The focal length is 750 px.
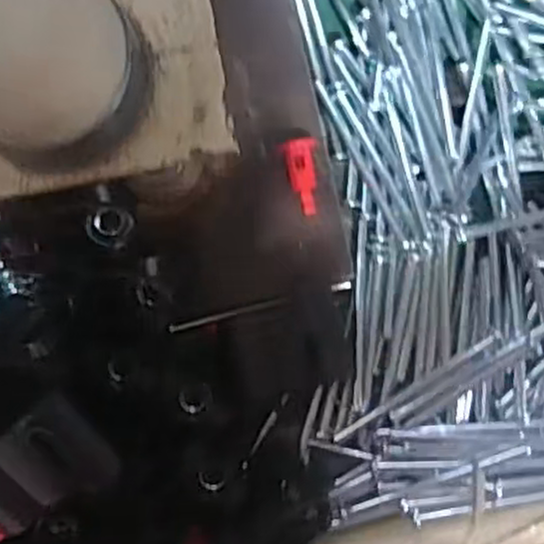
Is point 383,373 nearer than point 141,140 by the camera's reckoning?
No

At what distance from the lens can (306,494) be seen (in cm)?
36.8

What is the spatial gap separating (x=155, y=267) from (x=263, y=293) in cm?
6.6

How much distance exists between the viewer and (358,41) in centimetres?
39.9

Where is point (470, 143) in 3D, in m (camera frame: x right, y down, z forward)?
(0.104, -0.067, 0.388)

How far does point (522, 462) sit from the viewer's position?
0.38m

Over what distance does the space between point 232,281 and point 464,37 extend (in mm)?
181

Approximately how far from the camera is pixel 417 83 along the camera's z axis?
0.39 metres

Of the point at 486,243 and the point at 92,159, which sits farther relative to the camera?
the point at 486,243

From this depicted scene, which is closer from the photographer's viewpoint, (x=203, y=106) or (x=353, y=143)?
(x=203, y=106)

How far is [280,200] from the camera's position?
15.40 inches

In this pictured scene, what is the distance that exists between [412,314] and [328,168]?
89 mm

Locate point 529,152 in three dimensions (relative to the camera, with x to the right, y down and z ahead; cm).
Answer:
(13.9, -6.5, 40.0)

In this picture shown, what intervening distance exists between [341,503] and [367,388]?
61 mm

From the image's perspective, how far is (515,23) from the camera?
39.1 centimetres

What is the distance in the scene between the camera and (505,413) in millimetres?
387

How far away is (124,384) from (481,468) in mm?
183

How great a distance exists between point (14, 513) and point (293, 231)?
7.45 inches

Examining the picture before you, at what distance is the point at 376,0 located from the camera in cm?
38.9

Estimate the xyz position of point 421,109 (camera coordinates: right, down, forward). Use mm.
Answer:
(78, -85, 386)

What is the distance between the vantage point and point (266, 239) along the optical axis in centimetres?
39.1
